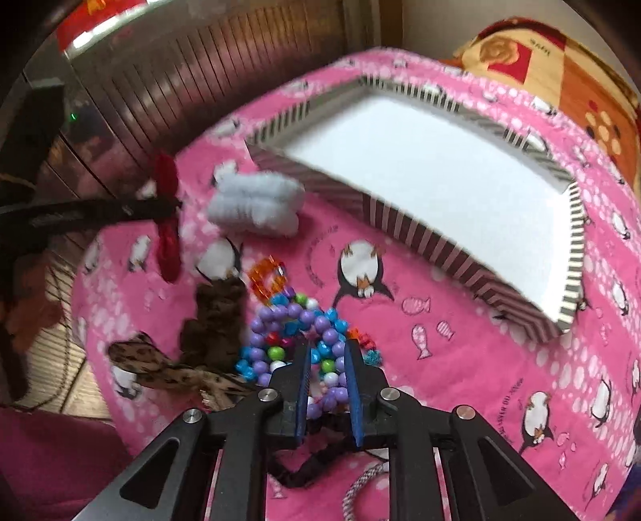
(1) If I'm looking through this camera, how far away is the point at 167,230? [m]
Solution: 0.147 m
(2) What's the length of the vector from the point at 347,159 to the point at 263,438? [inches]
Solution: 9.6 in
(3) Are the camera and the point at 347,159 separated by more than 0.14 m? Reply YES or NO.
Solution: YES
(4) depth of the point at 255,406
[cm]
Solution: 7.0 cm
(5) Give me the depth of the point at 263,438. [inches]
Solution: 2.4 in
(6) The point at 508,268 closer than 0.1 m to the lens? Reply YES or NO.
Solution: NO
